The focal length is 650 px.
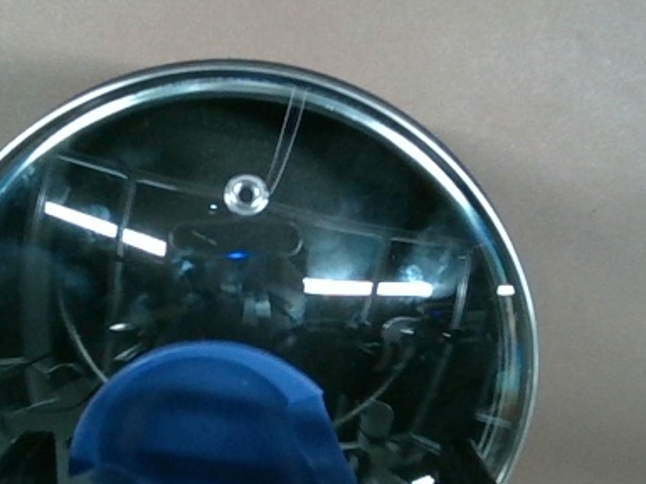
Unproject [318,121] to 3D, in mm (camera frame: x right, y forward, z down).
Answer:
(-1, 168, -31)

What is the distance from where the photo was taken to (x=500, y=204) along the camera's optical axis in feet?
0.853

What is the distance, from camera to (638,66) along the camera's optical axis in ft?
0.825

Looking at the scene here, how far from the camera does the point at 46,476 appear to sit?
0.142 metres

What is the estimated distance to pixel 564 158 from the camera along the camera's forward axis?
25.7 cm

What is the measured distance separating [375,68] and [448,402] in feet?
0.420

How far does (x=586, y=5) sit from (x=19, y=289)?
0.219 m

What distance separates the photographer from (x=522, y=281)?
173mm

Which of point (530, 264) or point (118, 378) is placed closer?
point (118, 378)

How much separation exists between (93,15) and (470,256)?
0.164 m

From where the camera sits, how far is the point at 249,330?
172 mm

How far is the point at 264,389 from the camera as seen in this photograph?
0.134 metres

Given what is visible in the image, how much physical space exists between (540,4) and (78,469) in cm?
21.9

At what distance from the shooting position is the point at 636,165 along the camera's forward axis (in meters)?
0.260

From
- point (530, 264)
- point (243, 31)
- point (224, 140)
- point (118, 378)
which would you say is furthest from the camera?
point (530, 264)

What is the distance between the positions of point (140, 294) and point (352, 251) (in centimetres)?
5.8

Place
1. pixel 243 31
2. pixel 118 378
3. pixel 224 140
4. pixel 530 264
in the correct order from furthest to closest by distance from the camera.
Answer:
pixel 530 264 → pixel 243 31 → pixel 224 140 → pixel 118 378

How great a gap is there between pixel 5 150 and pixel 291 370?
0.311 ft

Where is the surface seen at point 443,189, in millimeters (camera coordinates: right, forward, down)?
(30, 166, -13)

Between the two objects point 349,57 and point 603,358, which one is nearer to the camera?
point 349,57

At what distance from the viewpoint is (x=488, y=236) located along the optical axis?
0.553 feet

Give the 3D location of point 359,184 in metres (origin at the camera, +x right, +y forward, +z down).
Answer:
(0.009, 0.171, -0.015)

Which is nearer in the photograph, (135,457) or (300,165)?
(135,457)
